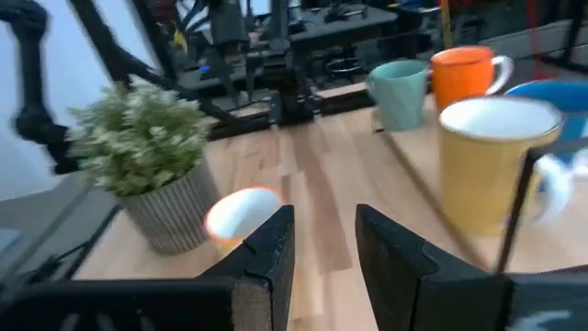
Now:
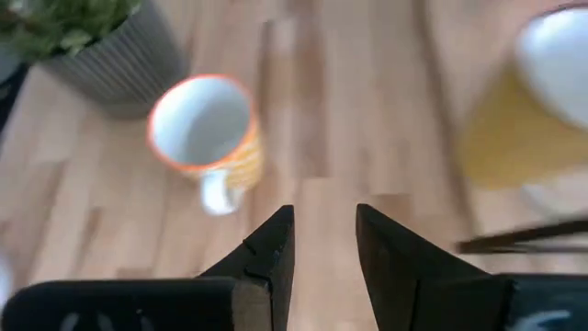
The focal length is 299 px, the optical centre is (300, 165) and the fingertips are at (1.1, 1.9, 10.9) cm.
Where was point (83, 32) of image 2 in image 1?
[167, 173]
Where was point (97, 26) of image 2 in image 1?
[176, 168]
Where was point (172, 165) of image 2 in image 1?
[224, 238]
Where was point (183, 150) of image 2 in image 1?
[232, 236]
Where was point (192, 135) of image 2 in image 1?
[238, 229]
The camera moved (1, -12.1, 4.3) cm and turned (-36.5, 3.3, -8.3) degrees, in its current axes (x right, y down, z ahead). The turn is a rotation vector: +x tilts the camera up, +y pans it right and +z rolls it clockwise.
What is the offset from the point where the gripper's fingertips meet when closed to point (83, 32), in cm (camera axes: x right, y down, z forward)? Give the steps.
Match in image 1: (167, 173)
Lens distortion: small
Corrected for the turn = (167, 173) rotated by (36.5, -3.3, 8.3) degrees = (125, -77)
Parallax in y = -77 − 32 = -109 px
Pixels from centre = -77 − 165 = -242 px
Depth = (focal length × move down − pixels from centre × move ahead) / parallax = (299 × (-12.1) − (-242) × 4.3) / (-109) = (-3617.9 − (-1040.6)) / (-109) = -2577.3 / (-109) = 23.6 cm
Right of the camera ≈ -17.4 cm
Down from the camera ≈ -10.7 cm
Offset = (right, down, depth) − fingertips = (-17.4, -10.7, 23.6) − (1.1, 1.9, 10.9) = (-18.5, -12.6, 12.7) cm
Is that point where the fingertips would close? no
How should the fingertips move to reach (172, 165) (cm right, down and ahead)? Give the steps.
Match in image 1: (224, 238)
Lens distortion: small
Corrected for the turn = (224, 238) rotated by (36.5, -3.3, 8.3) degrees = (203, 25)
Parallax in y = 25 − 165 = -140 px
Pixels from centre = 25 − 165 = -140 px
Depth = (focal length × move down − pixels from centre × move ahead) / parallax = (299 × (-12.1) − (-140) × 4.3) / (-140) = (-3617.9 − (-602)) / (-140) = -3015.9 / (-140) = 21.5 cm
Right of the camera = (x − centre x) × depth / focal length = (172 − 300) × 21.5 / 299 = -9.2 cm
Down from the camera = (y − centre y) × depth / focal length = (165 − 165) × 21.5 / 299 = 0.0 cm
Offset = (right, down, depth) − fingertips = (-9.2, 0.0, 21.5) − (1.1, 1.9, 10.9) = (-10.3, -1.9, 10.6) cm
Is that point where the fingertips would close? no
